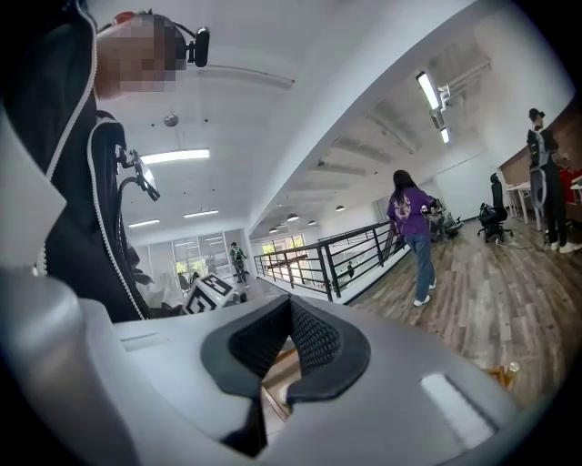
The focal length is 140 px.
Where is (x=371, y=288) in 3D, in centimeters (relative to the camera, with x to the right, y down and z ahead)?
(135.9, 104.2, 202.0)

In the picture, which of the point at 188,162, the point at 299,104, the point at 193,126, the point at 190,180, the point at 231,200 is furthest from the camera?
the point at 231,200

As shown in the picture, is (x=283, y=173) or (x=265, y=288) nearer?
(x=283, y=173)

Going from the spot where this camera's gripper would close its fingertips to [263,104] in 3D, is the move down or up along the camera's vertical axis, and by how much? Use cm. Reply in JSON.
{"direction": "up", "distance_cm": 230.1}

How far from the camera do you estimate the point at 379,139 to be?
353.7 cm

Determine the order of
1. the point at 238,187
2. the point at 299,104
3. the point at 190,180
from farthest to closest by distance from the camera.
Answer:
the point at 238,187, the point at 190,180, the point at 299,104

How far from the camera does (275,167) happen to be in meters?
2.67

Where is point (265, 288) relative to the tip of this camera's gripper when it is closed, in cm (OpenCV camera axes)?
(-73.5, 176.6, 365.7)

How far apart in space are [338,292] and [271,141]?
3109 millimetres

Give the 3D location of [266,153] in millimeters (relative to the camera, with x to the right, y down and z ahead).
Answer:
(-567, -1700, 2932)

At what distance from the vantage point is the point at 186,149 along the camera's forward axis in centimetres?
167.3

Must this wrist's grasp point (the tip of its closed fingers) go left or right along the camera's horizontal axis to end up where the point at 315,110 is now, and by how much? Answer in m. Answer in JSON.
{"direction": "right", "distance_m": 0.306}

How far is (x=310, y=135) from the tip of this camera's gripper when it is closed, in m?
1.94

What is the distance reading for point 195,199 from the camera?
15.497ft

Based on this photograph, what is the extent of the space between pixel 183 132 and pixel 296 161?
2.40 m

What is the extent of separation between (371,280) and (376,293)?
38.4 cm

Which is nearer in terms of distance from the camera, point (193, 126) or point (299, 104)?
point (299, 104)

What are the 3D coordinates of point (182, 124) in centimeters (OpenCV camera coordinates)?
(-204.3, -192.1, 179.0)

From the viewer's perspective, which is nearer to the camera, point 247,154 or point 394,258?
point 394,258

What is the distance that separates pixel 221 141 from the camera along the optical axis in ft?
8.50

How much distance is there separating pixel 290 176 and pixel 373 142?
11.948ft

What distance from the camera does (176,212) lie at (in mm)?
4647

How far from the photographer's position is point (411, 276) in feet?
5.92

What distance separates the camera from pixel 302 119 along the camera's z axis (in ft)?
5.46

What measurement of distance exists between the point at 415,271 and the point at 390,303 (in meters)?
1.09

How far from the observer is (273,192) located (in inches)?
114.01

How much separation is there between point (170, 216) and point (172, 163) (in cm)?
296.6
